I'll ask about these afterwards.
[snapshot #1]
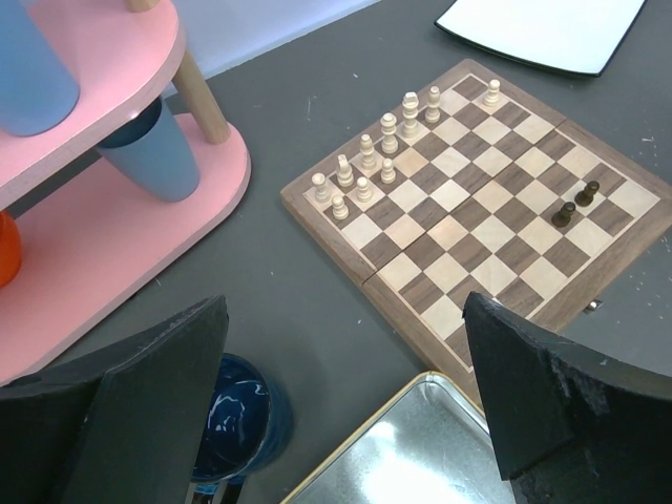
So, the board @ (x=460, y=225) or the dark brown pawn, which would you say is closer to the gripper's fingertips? the board
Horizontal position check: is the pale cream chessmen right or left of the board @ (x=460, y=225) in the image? left
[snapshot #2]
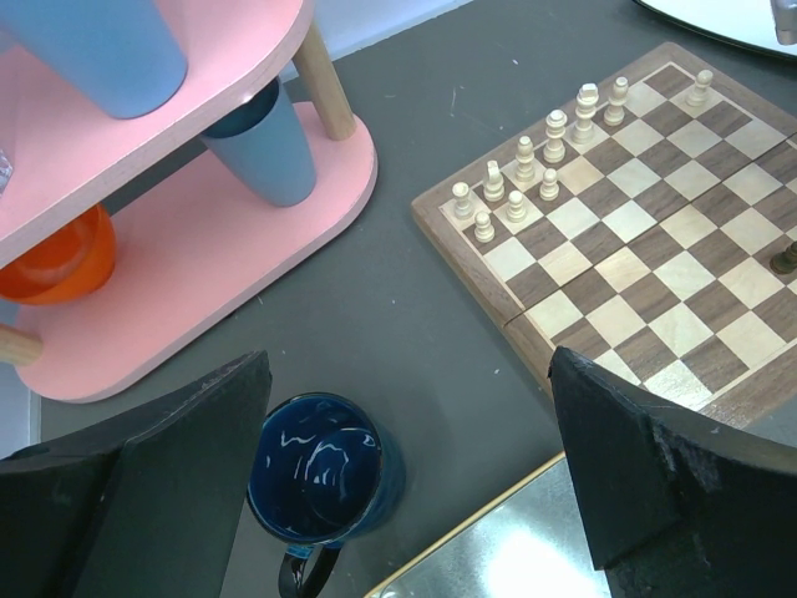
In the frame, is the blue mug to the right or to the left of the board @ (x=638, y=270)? left
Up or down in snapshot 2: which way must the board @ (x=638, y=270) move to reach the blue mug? down
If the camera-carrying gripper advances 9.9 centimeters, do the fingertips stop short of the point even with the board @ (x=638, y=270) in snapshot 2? yes
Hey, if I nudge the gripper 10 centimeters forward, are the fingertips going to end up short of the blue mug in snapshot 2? no
